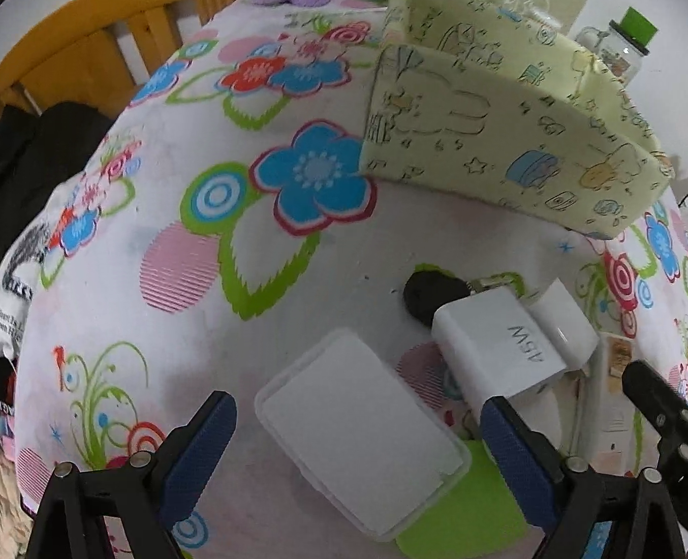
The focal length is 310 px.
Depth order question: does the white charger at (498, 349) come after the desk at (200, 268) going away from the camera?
No.
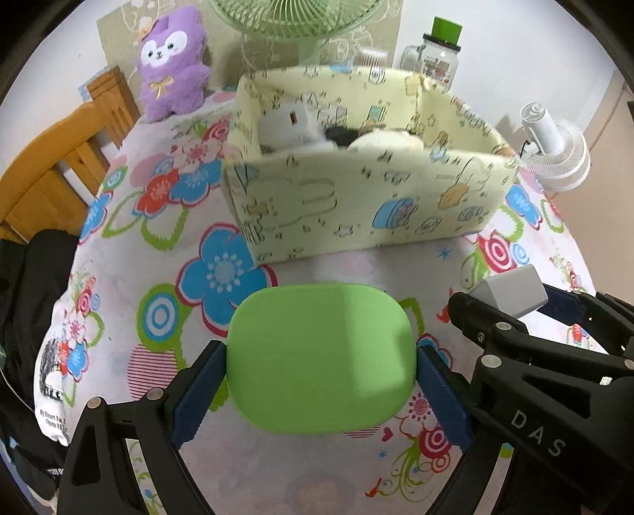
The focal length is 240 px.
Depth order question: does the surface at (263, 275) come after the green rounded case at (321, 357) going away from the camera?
Yes.
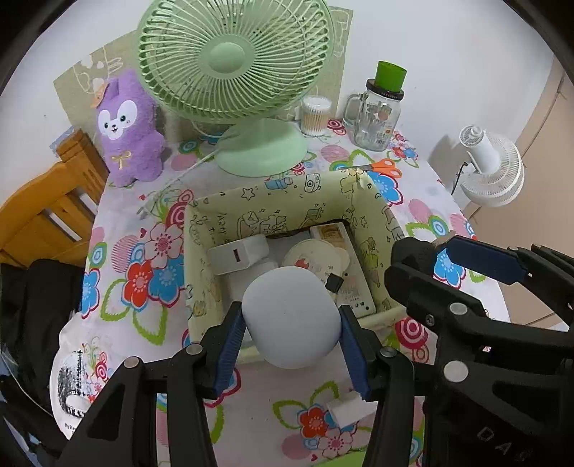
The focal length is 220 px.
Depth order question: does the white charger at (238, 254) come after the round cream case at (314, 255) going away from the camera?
No.
